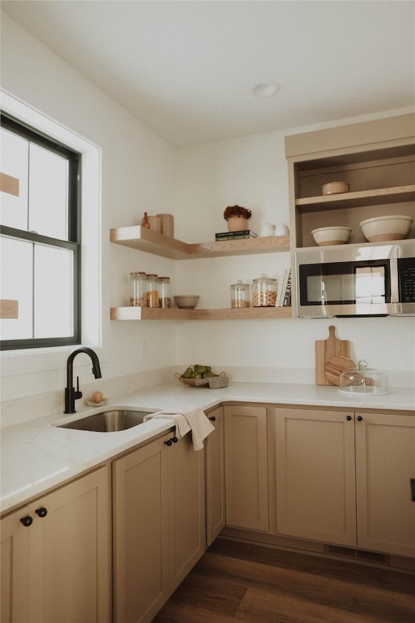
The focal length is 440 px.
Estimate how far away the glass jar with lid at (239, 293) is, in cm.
303.5
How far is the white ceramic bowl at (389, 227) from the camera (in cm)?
253.9
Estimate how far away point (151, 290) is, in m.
2.748
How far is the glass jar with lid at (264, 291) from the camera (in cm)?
295.3
